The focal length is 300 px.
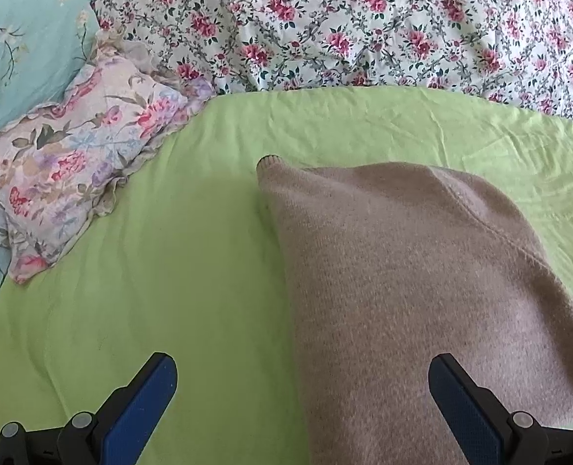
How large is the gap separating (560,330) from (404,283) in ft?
0.463

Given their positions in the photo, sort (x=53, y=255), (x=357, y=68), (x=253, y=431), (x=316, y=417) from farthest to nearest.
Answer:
(x=357, y=68) → (x=53, y=255) → (x=253, y=431) → (x=316, y=417)

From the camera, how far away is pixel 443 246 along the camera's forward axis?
0.667 ft

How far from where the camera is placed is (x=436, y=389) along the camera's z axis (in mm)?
93

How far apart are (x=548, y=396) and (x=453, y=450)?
0.091m

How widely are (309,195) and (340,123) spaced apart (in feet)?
0.714

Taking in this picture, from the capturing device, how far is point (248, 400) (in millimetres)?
196

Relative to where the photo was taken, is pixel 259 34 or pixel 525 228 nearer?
pixel 525 228

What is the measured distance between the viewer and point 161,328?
9.79 inches

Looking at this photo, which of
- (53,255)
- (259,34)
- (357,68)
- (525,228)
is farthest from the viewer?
(357,68)

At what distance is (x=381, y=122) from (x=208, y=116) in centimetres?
27.9

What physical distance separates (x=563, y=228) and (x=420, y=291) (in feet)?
0.985

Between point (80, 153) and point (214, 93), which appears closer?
point (80, 153)

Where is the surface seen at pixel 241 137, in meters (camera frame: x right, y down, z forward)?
(-0.067, -0.141, 0.430)

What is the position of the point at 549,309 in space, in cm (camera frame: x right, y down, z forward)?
(20.0, 5.2, 16.1)

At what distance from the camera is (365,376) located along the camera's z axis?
0.146 metres

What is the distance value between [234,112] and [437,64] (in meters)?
0.377

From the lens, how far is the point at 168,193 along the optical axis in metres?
0.377

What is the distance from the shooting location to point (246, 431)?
0.585 feet

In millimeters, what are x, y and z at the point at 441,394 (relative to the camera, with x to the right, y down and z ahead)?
(56, 58, 88)

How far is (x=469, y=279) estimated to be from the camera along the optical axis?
182 mm

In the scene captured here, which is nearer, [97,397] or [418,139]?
[97,397]

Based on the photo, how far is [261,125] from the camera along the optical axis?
442mm
